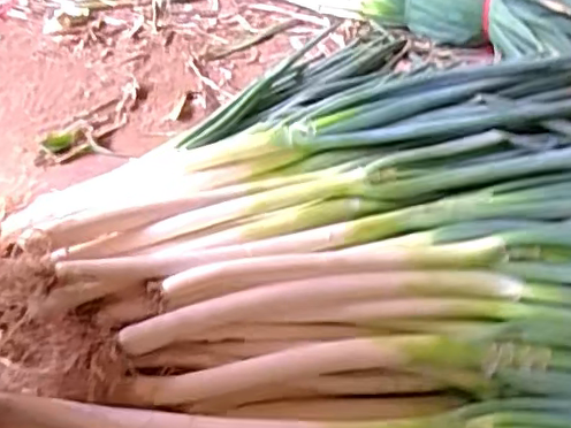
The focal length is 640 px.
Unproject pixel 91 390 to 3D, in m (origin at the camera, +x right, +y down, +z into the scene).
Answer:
(-0.157, 0.145, 0.566)

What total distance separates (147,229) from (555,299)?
1.281 ft

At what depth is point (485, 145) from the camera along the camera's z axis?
26.64 inches

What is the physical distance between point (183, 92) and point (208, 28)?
0.933 ft

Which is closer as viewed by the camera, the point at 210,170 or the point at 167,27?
the point at 210,170

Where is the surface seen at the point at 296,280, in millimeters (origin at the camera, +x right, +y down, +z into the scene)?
(12, 60, 591)

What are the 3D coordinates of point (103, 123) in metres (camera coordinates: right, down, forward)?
(-0.270, -0.138, 1.007)

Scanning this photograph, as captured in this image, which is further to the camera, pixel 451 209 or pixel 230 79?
pixel 230 79

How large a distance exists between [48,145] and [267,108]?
1.050 ft

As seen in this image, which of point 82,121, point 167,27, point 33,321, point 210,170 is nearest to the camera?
point 33,321

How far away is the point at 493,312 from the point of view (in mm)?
590

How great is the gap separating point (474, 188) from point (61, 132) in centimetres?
61.6

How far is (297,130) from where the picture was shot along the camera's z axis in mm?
718

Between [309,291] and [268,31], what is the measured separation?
0.860m

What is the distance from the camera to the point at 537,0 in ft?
3.656

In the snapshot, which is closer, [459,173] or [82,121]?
[459,173]

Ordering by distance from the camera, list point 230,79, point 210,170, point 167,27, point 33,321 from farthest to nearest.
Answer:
point 167,27
point 230,79
point 210,170
point 33,321

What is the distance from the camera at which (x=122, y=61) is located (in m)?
1.176

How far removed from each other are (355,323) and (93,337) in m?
0.228

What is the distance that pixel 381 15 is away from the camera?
4.334ft

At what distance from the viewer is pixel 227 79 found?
1149 mm

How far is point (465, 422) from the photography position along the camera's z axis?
0.523 m

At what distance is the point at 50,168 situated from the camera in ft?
3.043
